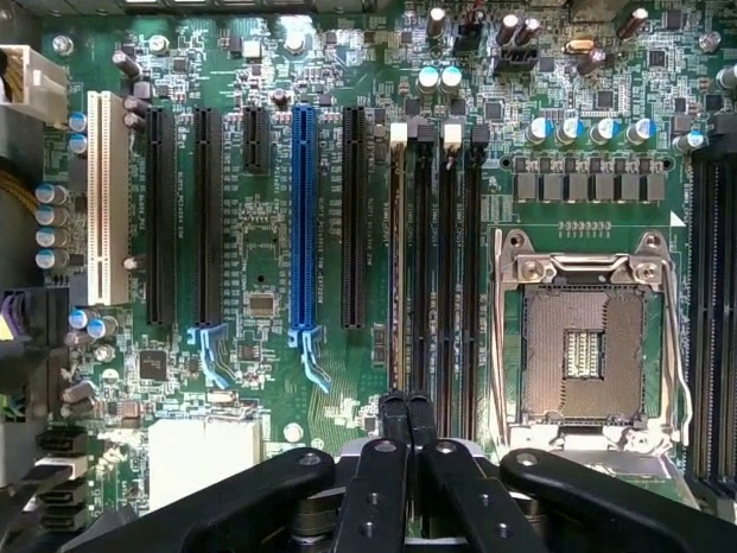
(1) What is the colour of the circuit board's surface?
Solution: Green.
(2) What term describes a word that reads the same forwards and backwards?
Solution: Such a word is called a palindrome.
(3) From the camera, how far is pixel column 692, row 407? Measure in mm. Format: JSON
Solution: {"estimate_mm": 190}
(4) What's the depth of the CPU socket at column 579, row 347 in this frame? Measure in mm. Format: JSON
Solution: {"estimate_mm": 193}
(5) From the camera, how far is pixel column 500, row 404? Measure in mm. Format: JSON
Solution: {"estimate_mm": 193}
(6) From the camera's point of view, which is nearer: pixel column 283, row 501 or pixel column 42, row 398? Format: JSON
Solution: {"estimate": "pixel column 283, row 501"}
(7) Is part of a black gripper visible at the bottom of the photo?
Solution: Yes, part of a black gripper is visible along the bottom edge.
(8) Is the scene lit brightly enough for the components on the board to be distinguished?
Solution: The scene is lit well enough for the individual components to be distinguished.
